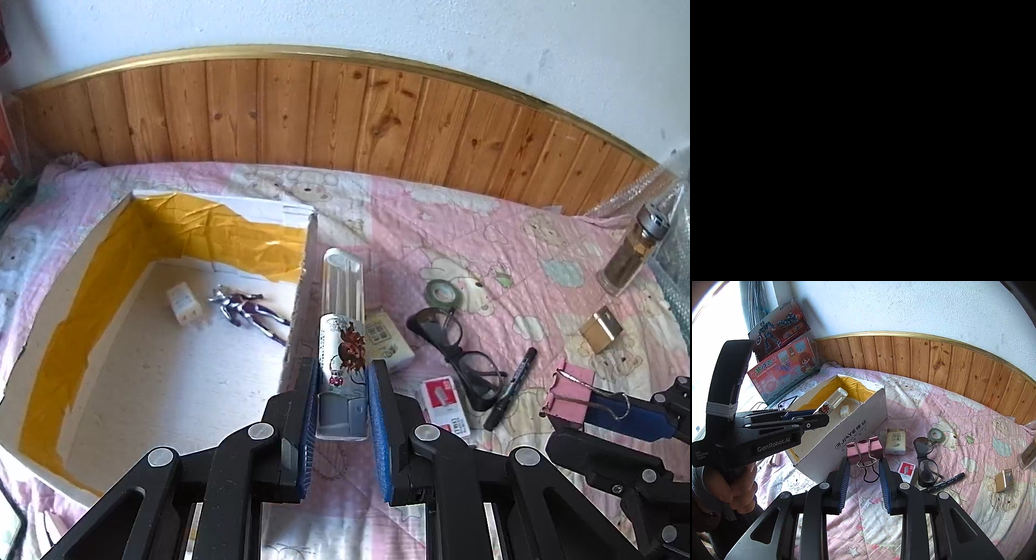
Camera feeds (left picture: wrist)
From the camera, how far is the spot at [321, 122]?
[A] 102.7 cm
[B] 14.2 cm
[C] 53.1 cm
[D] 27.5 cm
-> [C]
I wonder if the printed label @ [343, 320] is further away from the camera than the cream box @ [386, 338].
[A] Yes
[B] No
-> [B]
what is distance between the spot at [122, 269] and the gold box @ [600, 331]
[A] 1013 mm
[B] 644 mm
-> [B]
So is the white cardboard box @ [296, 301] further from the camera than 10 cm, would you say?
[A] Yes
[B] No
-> [A]
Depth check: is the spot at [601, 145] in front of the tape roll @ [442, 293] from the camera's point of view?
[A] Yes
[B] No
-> [B]
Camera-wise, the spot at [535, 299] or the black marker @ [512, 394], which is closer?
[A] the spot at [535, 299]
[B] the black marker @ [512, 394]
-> [B]
